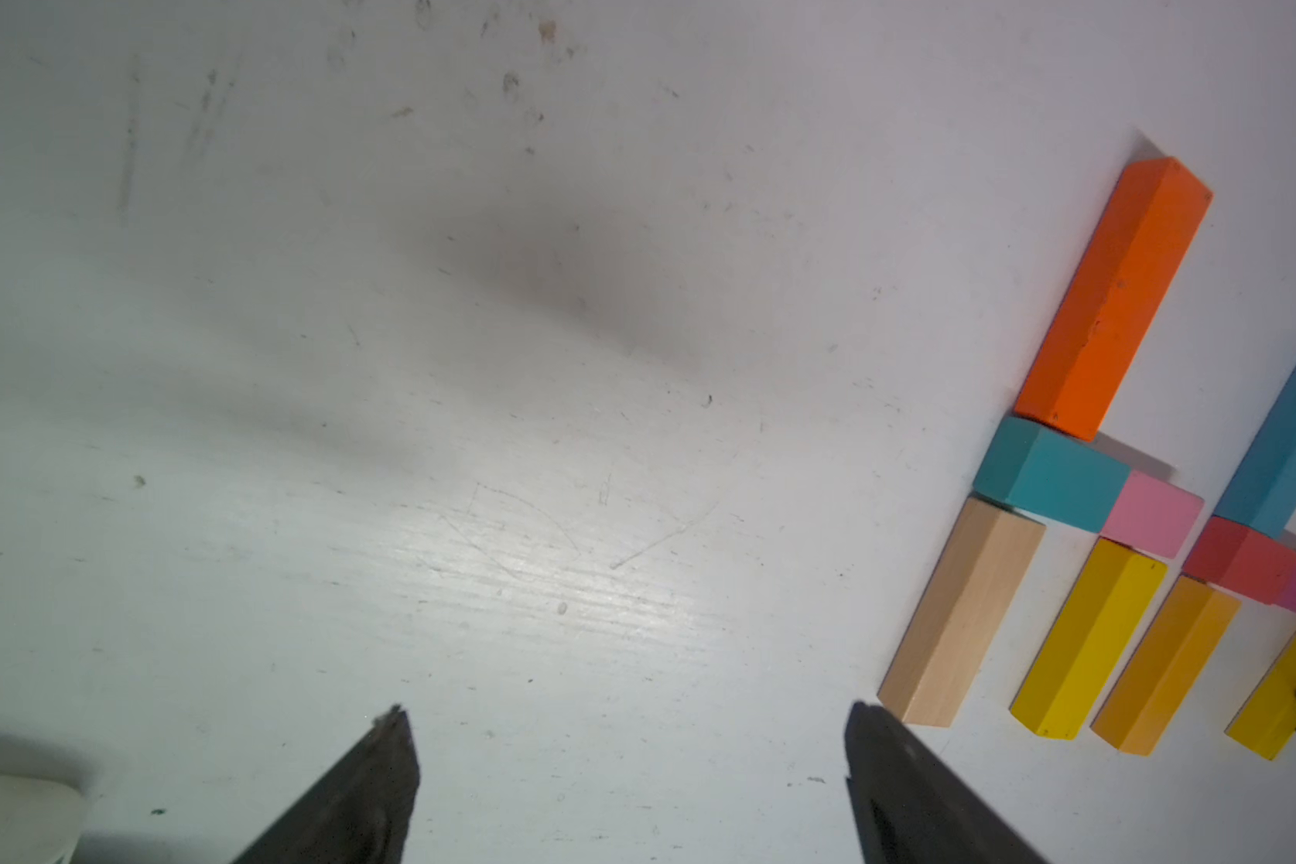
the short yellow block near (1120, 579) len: 3.5 inches
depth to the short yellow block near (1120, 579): 8.9 inches
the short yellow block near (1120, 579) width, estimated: 1.3 inches
